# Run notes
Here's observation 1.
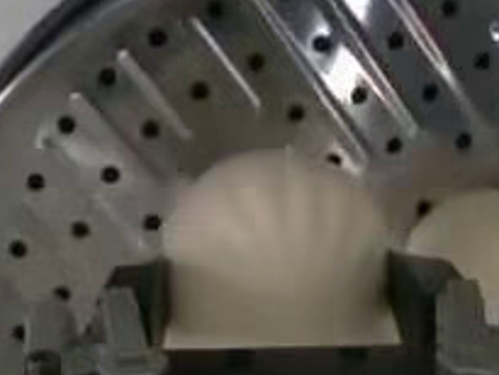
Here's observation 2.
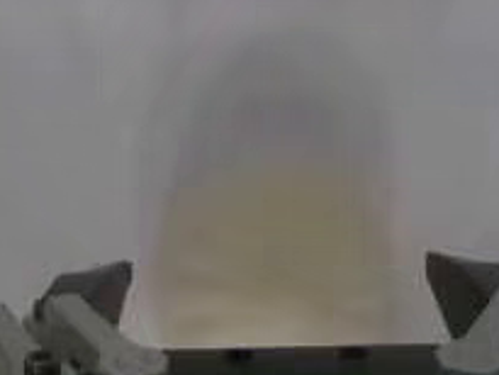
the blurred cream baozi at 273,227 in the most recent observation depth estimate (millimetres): 287
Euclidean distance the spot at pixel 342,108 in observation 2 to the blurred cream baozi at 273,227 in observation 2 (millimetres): 49
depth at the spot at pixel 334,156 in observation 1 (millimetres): 308
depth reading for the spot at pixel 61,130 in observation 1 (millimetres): 291
